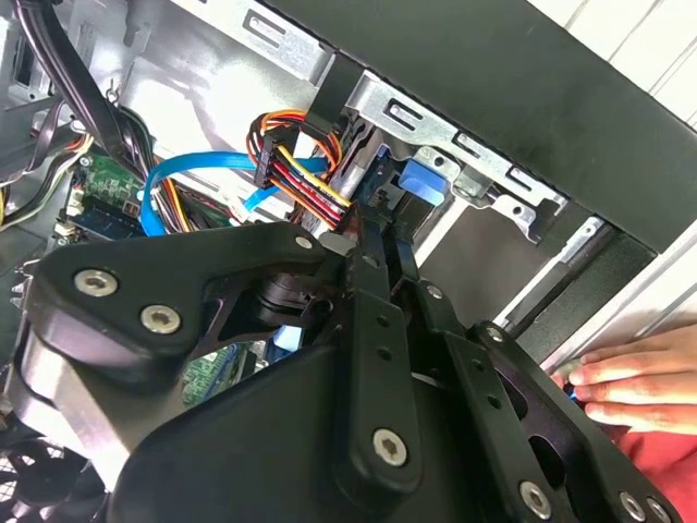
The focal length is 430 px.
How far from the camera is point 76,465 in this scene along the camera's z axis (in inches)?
13.34

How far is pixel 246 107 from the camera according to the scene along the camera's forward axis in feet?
0.97

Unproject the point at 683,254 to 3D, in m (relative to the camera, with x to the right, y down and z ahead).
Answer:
(0.278, -0.004, 0.352)

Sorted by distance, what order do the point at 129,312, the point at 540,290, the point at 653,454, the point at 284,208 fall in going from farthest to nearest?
the point at 653,454 > the point at 284,208 > the point at 540,290 > the point at 129,312

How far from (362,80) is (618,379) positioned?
1.182ft

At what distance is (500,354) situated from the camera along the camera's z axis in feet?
0.36

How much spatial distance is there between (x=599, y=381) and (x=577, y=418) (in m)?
0.33

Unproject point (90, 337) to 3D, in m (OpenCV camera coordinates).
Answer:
(-0.039, 0.012, 0.065)

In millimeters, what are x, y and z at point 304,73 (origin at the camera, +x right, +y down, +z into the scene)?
(-12, -55, 128)

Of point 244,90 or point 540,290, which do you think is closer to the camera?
point 540,290

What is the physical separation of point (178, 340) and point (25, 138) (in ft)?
0.75

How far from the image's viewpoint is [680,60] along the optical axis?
0.28m

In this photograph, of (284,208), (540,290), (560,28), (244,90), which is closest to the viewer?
(560,28)

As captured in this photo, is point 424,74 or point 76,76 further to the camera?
point 76,76

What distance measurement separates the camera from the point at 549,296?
0.16 meters

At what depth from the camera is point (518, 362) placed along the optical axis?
11.0cm

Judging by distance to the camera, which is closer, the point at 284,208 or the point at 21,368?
the point at 21,368

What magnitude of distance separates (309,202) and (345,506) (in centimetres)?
11.5

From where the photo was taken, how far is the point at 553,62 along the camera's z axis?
12.1cm

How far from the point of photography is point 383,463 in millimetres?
61

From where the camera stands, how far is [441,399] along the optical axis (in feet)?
0.29

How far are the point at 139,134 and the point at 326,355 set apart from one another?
20.5 cm
